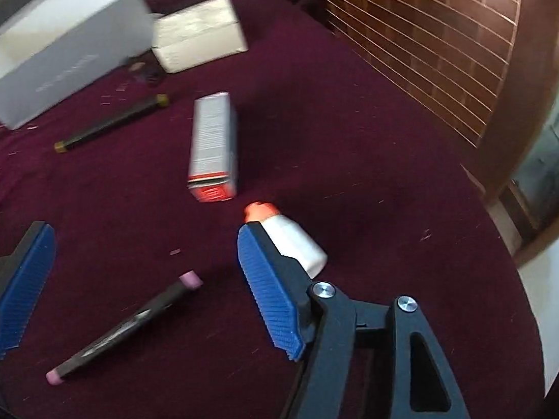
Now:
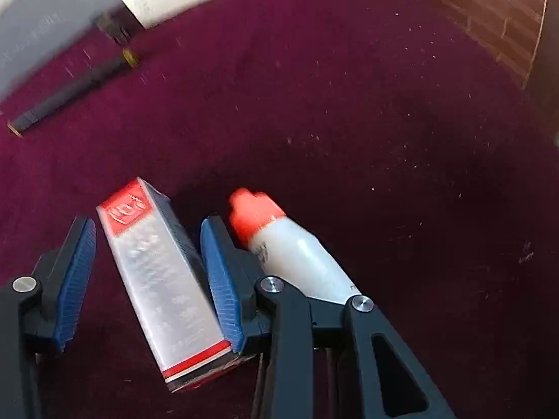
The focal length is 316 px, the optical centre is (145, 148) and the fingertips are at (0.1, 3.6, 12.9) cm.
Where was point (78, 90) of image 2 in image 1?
[117, 120]
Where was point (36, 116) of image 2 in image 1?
[78, 137]
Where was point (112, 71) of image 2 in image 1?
[146, 108]
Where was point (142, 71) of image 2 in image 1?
[171, 111]
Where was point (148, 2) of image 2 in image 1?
[175, 56]
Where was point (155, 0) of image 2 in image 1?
[181, 55]
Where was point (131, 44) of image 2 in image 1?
[160, 87]
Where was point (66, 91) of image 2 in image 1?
[106, 119]
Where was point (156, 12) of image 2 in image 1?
[181, 64]
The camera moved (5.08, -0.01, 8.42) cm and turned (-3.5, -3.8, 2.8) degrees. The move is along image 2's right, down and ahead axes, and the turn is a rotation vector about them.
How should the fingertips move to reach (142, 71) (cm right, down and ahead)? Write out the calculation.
Same point in image 1: (171, 111)
Lens distortion: small
Without the rotation = (171, 111) rotated by (3.5, 3.8, -2.8) degrees = (190, 89)
Parallax in x = 190 - 142 = 48 px
Pixels from centre = 190 - 145 = 45 px
Depth = (focal length × move right - pixels from centre × move ahead) / parallax = (316 × 5.08 - 45 × 8.42) / 48 = (1605.28 - 378.9) / 48 = 1226.38 / 48 = 25.5 cm
Right of the camera ≈ -0.2 cm
Down from the camera ≈ -6.4 cm
Offset = (right, down, depth) - fingertips = (-0.2, -6.4, 25.5) - (0.1, 3.6, 12.9) = (-0.3, -10.0, 12.6) cm
Would closing now pinch that exact spot? no
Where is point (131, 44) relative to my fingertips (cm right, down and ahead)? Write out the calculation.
Same point in image 1: (160, 87)
Lens distortion: small
Without the rotation = (160, 87) rotated by (3.5, 3.8, -2.8) degrees = (178, 65)
Parallax in x = 178 - 131 = 47 px
Pixels from centre = 178 - 145 = 33 px
Depth = (focal length × move right - pixels from centre × move ahead) / parallax = (316 × 5.08 - 33 × 8.42) / 47 = (1605.28 - 277.86) / 47 = 1327.42 / 47 = 28.2 cm
Right of the camera ≈ -1.3 cm
Down from the camera ≈ -9.7 cm
Offset = (right, down, depth) - fingertips = (-1.3, -9.7, 28.2) - (0.1, 3.6, 12.9) = (-1.4, -13.3, 15.3) cm
Would closing now pinch that exact spot? no
